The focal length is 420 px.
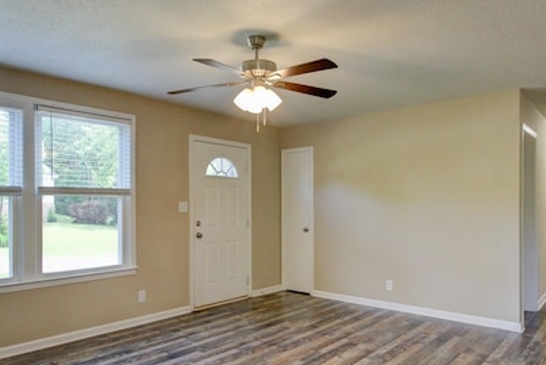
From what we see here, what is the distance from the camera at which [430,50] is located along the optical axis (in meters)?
3.36

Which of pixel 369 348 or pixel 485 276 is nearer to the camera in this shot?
pixel 369 348

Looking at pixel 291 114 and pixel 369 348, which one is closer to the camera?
pixel 369 348

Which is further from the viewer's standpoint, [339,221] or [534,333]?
[339,221]

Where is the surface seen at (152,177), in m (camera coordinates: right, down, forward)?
(-1.36, -0.04, 4.78)

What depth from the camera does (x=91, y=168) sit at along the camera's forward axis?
14.1 ft

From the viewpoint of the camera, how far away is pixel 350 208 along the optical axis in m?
5.60

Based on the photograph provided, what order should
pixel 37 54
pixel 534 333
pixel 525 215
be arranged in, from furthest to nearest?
pixel 525 215, pixel 534 333, pixel 37 54

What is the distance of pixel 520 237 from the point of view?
13.9ft

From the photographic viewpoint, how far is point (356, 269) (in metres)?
5.48

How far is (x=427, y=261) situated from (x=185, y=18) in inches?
144

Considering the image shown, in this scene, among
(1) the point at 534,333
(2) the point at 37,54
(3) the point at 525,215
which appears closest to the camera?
(2) the point at 37,54

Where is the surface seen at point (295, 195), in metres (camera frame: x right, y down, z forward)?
(0.33, 0.20, 6.26)

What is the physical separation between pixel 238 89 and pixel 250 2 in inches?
71.4

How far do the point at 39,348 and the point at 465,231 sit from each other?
4400 mm

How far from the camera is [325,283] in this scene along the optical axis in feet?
19.1

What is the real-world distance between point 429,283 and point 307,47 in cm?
306

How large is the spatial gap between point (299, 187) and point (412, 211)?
1781 millimetres

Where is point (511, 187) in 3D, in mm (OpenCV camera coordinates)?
(2412, 59, 4297)

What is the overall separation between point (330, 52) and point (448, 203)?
237cm

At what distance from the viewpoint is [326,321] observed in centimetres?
462

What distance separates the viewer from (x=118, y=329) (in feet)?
14.1

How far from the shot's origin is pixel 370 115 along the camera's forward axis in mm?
5452
